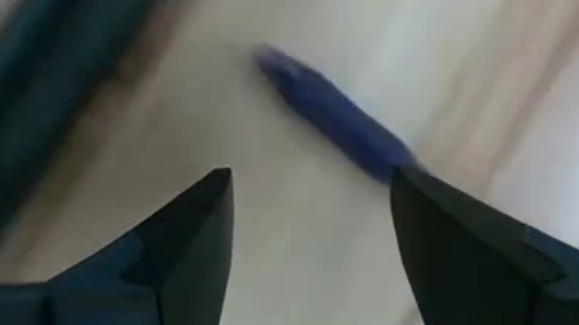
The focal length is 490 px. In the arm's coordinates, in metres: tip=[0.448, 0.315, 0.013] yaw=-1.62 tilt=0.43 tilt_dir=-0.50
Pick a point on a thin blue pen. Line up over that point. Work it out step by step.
Thin blue pen: at (339, 118)
Going straight down, the gripper lands at: (310, 188)
Error right in the image ~ 0.004 m
Error up in the image ~ 0.015 m
Image right, in the arm's axes = (cos(yaw), sin(yaw)) = (cos(-1.62), sin(-1.62)) = (-0.049, -0.999)
Image up, in the arm's axes = (-sin(yaw), cos(yaw)) = (0.999, -0.049)
Move = error right * image right + error up * image up = 0.004 * (-0.049, -0.999) + 0.015 * (0.999, -0.049) = (0.015, -0.005) m
Goal = tip + move = (0.448, 0.315) + (0.015, -0.005) = (0.463, 0.310) m
Distance to move = sqrt(0.015**2 + (-0.005)**2) = 0.016 m
Lined up already (within 0.02 m)? 0.016 < 0.02, so yes
